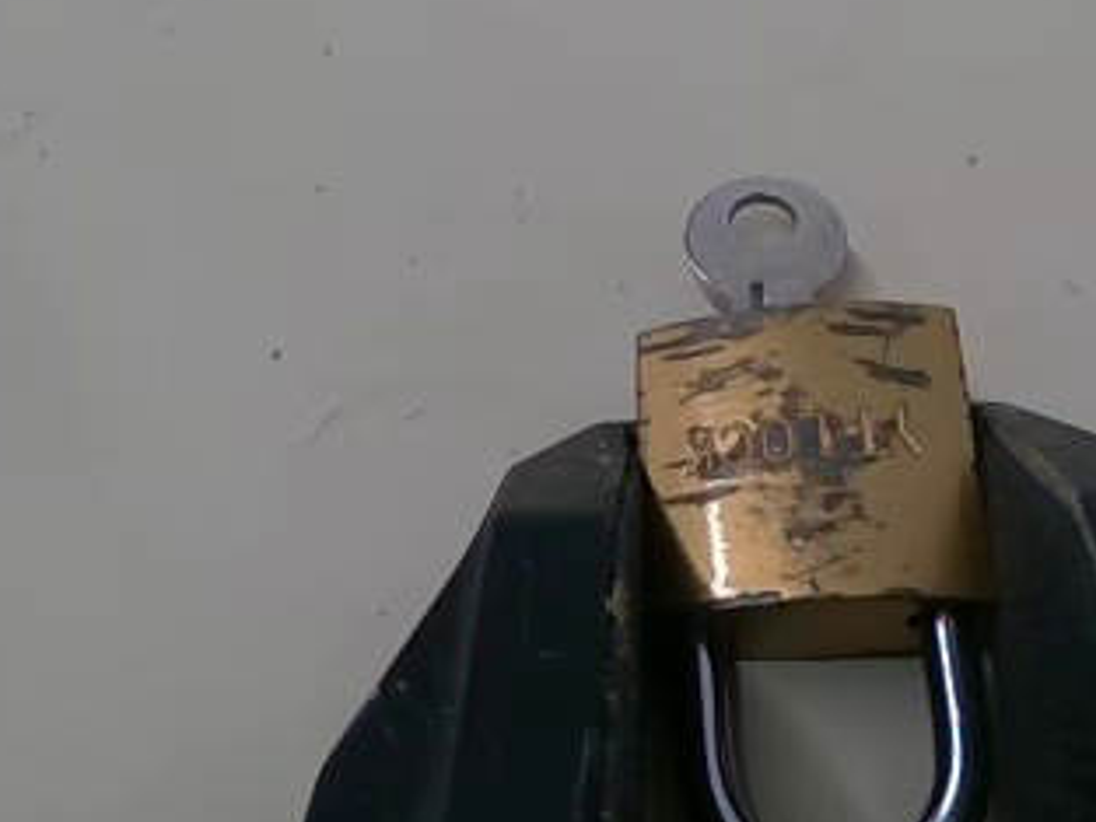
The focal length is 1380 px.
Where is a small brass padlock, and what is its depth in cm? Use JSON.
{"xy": [807, 431], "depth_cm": 9.3}
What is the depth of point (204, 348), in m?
0.117
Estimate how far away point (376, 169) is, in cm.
12.8
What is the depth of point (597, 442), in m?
0.095
